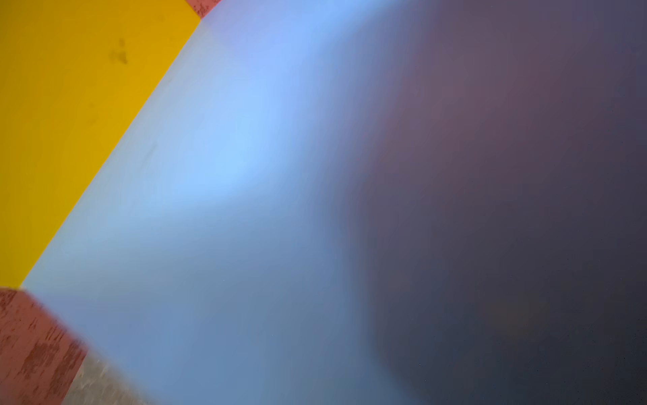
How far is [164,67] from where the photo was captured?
164 millimetres

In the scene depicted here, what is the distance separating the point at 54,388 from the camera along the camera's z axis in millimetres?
357

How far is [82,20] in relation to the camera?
134mm

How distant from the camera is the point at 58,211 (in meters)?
0.108

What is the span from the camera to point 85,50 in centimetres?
13.2

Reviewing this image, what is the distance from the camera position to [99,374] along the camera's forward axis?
0.985 feet

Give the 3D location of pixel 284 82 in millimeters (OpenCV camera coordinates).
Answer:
(-10, -30, 64)

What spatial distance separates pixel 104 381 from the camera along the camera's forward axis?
28.6 centimetres

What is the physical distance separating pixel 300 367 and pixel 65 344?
0.554 m

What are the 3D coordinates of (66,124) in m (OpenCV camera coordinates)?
(-0.133, -0.036, 0.119)

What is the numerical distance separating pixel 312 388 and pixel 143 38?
214 millimetres

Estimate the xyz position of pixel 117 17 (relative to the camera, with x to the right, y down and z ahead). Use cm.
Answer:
(-13.1, -10.9, 14.8)

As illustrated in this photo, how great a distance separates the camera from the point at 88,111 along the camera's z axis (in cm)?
12.7

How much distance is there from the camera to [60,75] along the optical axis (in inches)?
4.78
